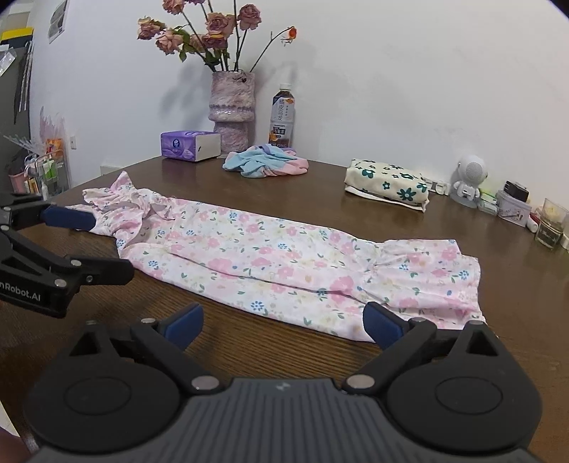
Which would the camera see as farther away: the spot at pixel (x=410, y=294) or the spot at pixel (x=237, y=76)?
The spot at pixel (x=237, y=76)

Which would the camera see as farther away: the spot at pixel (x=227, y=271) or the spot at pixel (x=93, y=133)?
The spot at pixel (x=93, y=133)

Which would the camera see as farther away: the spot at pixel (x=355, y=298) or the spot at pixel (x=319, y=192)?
The spot at pixel (x=319, y=192)

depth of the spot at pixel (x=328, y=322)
19.4 cm

